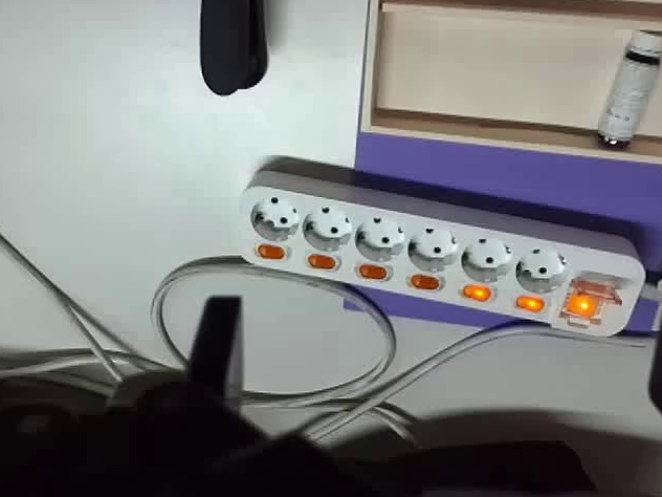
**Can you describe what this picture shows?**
A white power strip with orange switches lies on a pale surface and a purple sheet, near a wooden tray holding a small cylinder, with pale cables and a dark gripper also in view.

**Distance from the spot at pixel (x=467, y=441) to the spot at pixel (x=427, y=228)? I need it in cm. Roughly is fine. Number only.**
25

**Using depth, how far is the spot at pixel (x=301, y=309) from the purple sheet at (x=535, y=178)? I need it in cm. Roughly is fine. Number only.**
23

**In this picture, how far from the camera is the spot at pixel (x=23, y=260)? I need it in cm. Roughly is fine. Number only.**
70

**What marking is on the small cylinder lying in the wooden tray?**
Small dark printing on a pale label

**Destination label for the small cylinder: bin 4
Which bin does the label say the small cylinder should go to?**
The label says it should go to bin 4.

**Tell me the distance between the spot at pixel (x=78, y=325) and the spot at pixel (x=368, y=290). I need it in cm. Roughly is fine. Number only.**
28

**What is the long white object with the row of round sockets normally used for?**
It is used to power several electrical devices from one wall outlet.

